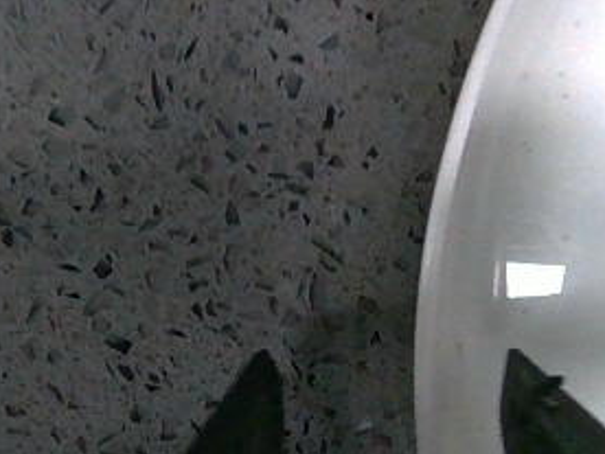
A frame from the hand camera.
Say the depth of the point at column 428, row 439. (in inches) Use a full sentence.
The distance between the lens and the point at column 428, row 439 is 4.2 in.
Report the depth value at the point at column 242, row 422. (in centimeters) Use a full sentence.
The point at column 242, row 422 has a depth from the camera of 8.7 cm.
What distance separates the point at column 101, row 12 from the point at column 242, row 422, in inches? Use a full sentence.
The straight-line distance between the point at column 101, row 12 and the point at column 242, row 422 is 1.8 in.
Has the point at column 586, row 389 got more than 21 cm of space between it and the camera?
no
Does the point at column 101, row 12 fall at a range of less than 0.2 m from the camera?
yes
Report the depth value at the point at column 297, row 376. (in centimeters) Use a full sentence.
The point at column 297, row 376 is at a depth of 10.6 cm.
